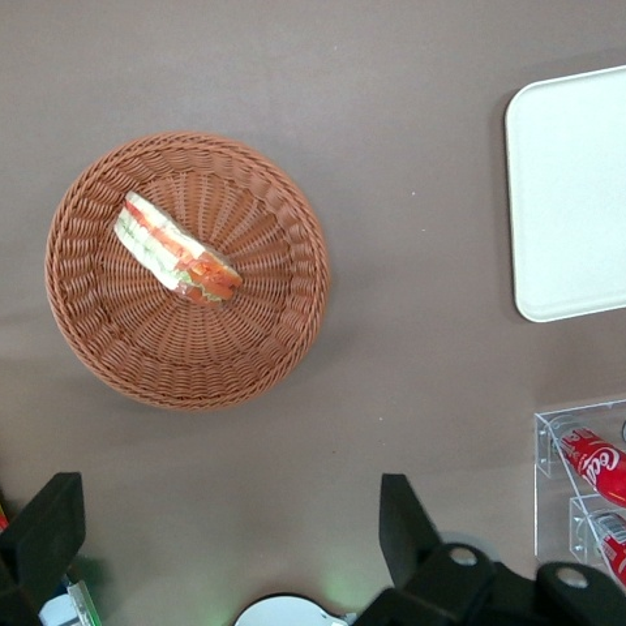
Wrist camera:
how far should the hand go to the side and up or down to be in front of the sandwich
I need it in metres.

Slide 0.074 meters to the left and 0.066 meters up.

Tell me which way, left or right, the TCP should go for the round reddish-brown basket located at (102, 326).

It's left for the round reddish-brown basket.

Give me the range from the camera to the round reddish-brown basket. I need it in metres.

0.569 meters from the camera.

